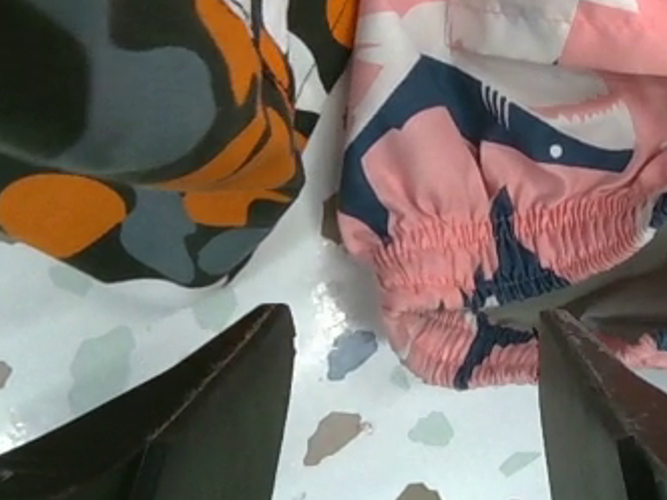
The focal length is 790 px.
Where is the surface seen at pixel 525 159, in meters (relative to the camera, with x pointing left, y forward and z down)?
(-0.054, 0.216, -0.025)

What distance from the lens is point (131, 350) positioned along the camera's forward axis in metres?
0.233

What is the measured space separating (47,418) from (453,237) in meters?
0.122

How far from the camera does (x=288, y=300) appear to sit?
241mm

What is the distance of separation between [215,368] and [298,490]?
0.482 ft

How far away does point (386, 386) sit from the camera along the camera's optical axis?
0.251 m

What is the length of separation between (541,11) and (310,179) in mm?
84

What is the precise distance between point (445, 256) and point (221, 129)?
129 mm

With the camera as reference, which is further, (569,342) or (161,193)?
(161,193)

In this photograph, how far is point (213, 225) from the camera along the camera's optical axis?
0.172 m

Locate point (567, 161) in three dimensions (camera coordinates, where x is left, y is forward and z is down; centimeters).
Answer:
(-6.6, 21.3, -2.5)

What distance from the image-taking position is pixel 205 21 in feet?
0.274

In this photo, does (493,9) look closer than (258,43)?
No

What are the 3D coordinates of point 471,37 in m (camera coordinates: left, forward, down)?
(-0.039, 0.216, -0.060)

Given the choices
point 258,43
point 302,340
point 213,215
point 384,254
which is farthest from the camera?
point 302,340

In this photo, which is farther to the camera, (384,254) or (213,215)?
(384,254)

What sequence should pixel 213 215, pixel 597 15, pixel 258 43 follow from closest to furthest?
pixel 258 43, pixel 213 215, pixel 597 15

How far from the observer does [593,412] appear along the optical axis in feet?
0.301

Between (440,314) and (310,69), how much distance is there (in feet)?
0.265

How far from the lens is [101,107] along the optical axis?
0.235 ft

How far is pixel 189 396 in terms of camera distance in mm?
102

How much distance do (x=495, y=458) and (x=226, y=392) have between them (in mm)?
176

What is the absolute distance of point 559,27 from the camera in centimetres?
20.0
